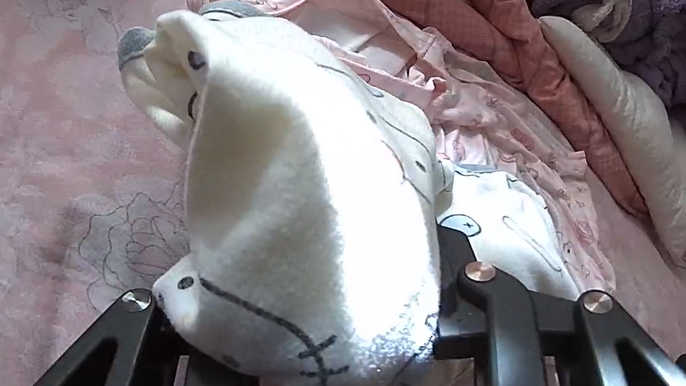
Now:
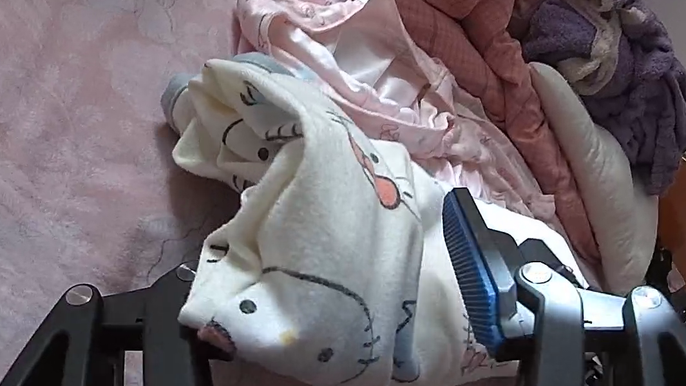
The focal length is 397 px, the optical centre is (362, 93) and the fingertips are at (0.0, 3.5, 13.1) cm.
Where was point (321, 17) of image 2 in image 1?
[273, 3]
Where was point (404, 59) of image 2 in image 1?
[389, 33]
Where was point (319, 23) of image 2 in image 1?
[271, 8]
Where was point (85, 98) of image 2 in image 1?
[33, 107]
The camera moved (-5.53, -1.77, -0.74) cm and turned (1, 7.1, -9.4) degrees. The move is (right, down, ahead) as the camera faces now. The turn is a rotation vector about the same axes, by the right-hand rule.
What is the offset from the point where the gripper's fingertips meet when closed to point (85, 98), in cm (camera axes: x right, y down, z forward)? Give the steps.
Match in image 1: (33, 107)
Lens distortion: too large to triangulate
Depth by eye ≈ 11.4 cm
Right of the camera ≈ -9.7 cm
Down from the camera ≈ 0.2 cm
Offset = (right, down, depth) − fingertips = (-9.7, 0.2, 11.4) − (0.0, 3.5, 13.1) = (-9.7, -3.3, -1.7) cm
If I closed now, would that point be between the fingertips? no
